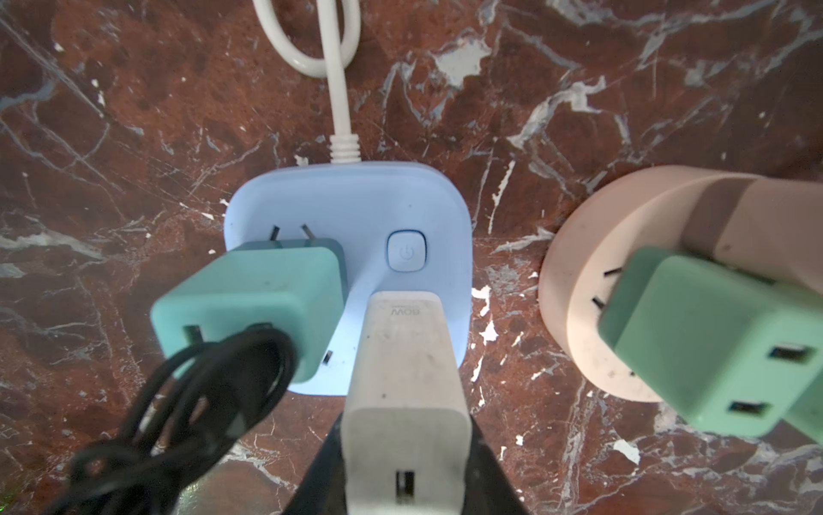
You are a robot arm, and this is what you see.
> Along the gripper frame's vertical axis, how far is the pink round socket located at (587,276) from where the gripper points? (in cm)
Move the gripper 2.8 centimetres up.
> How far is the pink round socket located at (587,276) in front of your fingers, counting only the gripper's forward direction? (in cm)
Approx. 4.1 centimetres.
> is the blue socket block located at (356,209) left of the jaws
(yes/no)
Yes.
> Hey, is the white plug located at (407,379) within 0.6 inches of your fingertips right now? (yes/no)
No.
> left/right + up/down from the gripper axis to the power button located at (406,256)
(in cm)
Move the gripper 0.4 centimetres right and 3.8 centimetres up.
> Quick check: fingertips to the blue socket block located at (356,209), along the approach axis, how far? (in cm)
Estimated 4.3 centimetres.
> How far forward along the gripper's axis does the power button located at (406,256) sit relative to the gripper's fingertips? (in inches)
Still 1.6 inches.
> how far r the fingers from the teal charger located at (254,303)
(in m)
Estimated at 0.058 metres.
